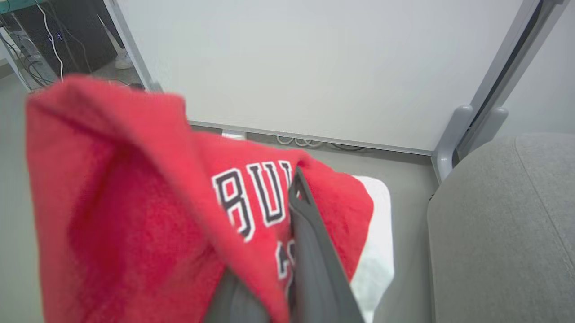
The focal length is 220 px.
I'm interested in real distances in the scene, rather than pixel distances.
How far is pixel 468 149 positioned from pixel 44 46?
1.963m

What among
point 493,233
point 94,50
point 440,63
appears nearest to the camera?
point 493,233

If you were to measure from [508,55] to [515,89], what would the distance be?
9.2cm

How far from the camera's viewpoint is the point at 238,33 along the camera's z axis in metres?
0.568

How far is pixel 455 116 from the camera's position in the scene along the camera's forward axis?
0.559 metres

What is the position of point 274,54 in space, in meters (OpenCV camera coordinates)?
(-0.030, -0.280, 0.583)

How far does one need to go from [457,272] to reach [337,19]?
0.527m

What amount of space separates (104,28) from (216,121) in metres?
1.364

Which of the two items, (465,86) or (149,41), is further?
(149,41)

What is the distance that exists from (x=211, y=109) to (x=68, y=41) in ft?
3.925

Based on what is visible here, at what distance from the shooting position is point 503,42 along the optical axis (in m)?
0.427

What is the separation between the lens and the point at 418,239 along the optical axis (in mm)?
545

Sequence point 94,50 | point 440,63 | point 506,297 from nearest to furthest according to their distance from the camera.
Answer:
point 506,297
point 440,63
point 94,50

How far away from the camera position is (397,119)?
61.5cm

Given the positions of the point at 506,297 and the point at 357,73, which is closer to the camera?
the point at 506,297

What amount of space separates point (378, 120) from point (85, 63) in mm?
1758

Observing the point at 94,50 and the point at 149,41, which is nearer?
the point at 149,41

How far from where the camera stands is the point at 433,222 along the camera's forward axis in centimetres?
41.9

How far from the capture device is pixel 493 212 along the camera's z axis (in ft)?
0.888

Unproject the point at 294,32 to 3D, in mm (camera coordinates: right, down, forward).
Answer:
(21, -311, 530)

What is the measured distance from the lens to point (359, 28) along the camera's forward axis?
486mm

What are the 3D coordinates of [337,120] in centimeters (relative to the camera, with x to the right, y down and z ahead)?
(15.7, -12.0, 67.1)

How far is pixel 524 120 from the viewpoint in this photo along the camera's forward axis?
1.709 ft
